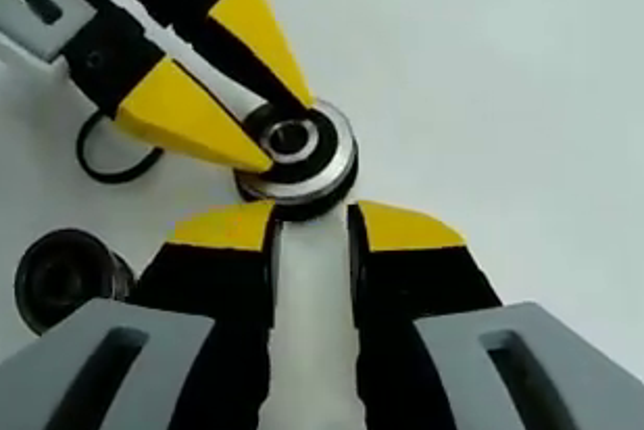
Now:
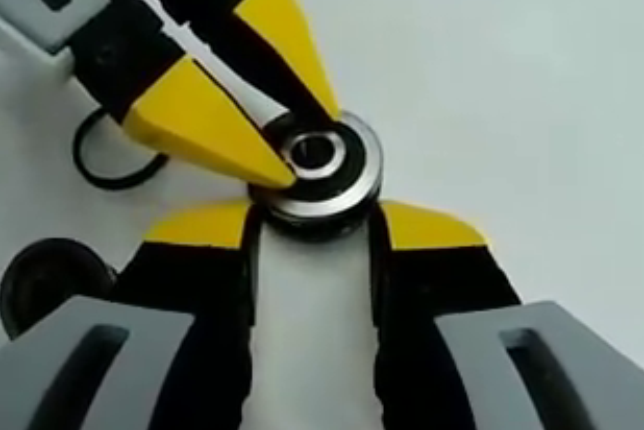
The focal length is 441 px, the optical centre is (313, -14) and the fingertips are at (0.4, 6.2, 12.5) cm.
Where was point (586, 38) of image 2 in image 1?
[561, 19]
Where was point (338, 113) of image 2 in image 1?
[311, 101]
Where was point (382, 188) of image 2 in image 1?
[357, 177]
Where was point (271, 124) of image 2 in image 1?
[252, 115]
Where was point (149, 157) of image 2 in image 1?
[146, 151]
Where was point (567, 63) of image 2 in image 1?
[541, 46]
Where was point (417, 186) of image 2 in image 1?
[394, 179]
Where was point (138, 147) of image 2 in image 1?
[135, 142]
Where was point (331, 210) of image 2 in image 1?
[306, 190]
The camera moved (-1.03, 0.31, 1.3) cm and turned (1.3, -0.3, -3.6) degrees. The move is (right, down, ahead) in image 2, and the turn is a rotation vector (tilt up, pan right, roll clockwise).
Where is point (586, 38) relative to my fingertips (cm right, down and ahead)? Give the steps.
Match in image 1: (561, 19)
Lens distortion: too large to triangulate
Depth: about 18.0 cm
Right of the camera: about 13.0 cm
Down from the camera: about 2.5 cm
Offset = (right, down, depth) - fingertips = (13.0, 2.5, 18.0) - (0.4, 6.2, 12.5) = (12.6, -3.7, 5.5) cm
Between the fingers? no
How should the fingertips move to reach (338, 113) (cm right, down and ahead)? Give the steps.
Match in image 1: (311, 101)
Lens distortion: small
Without the rotation = (311, 101) rotated by (-1.3, 0.3, 3.6) degrees = (306, 111)
Disparity in x = 306 - 338 = -32 px
Pixels from centre = 306 - 313 = -7 px
Depth = (focal length * move right - pixels from centre * move ahead) / disparity = (441 * (-1.03) - (-7) * 1.3) / (-32) = (-454.23 - (-9.1)) / (-32) = -445.13 / (-32) = 13.9 cm
Right of the camera = (x - centre x) * depth / focal length = (338 - 313) * 13.9 / 441 = 0.8 cm
Down from the camera = (y - centre y) * depth / focal length = (113 - (-14)) * 13.9 / 441 = 4.0 cm
Offset = (right, down, depth) - fingertips = (0.8, 4.0, 13.9) - (0.4, 6.2, 12.5) = (0.4, -2.2, 1.4) cm
Between the fingers? no
